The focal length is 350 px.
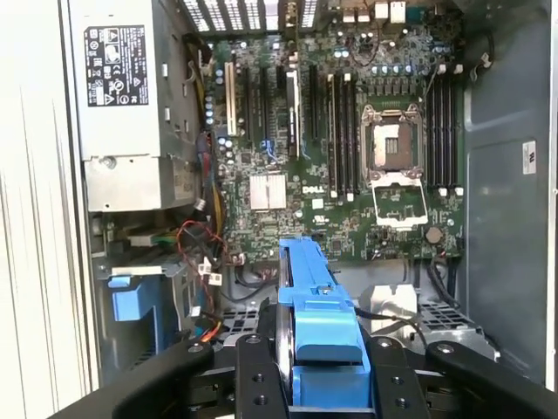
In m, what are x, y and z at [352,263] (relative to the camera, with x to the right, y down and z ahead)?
(0.098, 0.064, 0.456)

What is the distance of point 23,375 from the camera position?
0.479 meters

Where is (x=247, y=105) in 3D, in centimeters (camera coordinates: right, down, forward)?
(-3.8, -13.3, 42.2)

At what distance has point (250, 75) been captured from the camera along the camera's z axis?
1.401 feet

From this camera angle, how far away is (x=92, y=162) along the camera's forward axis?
291 mm

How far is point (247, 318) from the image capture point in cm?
44.0

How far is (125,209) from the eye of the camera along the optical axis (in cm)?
29.4

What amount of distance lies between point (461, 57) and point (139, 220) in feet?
1.406

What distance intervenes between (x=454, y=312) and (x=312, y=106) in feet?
1.010

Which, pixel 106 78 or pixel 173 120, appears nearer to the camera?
pixel 106 78

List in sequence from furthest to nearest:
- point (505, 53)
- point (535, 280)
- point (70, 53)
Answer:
1. point (505, 53)
2. point (535, 280)
3. point (70, 53)

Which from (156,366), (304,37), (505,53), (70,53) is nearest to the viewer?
(156,366)

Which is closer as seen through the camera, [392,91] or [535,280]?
[535,280]

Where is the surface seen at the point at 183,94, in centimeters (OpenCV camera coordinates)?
(-10.1, -12.7, 36.6)

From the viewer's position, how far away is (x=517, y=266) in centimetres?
34.2

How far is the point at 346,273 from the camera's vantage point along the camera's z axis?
457mm

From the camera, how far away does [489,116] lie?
39.0 cm

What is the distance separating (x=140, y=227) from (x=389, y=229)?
299mm

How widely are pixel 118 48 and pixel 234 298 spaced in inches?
12.52

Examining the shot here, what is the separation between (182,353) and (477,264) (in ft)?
1.380

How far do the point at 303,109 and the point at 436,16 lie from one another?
192 millimetres

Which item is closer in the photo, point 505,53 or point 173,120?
point 173,120

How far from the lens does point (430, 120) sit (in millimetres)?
431
